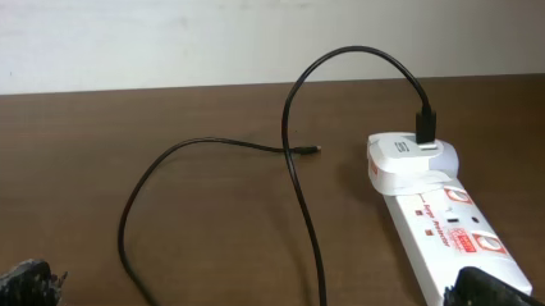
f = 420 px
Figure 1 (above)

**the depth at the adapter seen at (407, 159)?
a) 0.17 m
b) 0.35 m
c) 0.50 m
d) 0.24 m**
b

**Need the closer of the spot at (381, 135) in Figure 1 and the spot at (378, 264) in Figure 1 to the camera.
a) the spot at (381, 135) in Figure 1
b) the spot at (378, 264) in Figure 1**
b

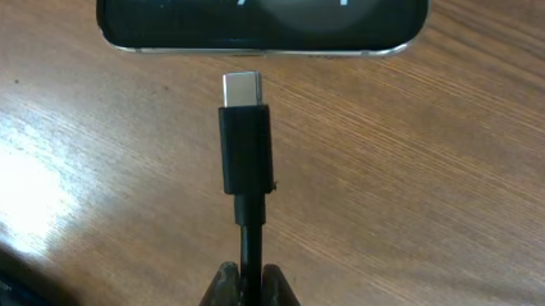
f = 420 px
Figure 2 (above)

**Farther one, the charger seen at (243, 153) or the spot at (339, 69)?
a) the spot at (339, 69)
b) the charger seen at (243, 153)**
a

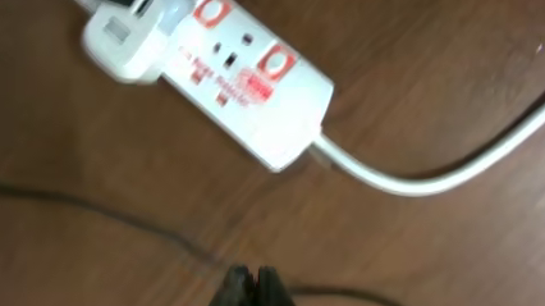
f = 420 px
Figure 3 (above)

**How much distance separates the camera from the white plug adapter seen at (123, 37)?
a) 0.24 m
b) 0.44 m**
a

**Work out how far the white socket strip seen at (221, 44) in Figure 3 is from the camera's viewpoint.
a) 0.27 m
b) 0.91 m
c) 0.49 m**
a

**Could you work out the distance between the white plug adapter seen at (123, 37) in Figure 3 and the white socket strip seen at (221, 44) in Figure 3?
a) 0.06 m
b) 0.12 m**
a

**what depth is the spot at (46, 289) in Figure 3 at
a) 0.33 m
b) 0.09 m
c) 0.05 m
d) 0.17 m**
a

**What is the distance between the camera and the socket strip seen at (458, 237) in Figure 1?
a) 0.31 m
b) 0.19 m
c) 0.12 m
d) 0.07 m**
a

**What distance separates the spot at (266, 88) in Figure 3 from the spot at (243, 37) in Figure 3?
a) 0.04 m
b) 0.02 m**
a

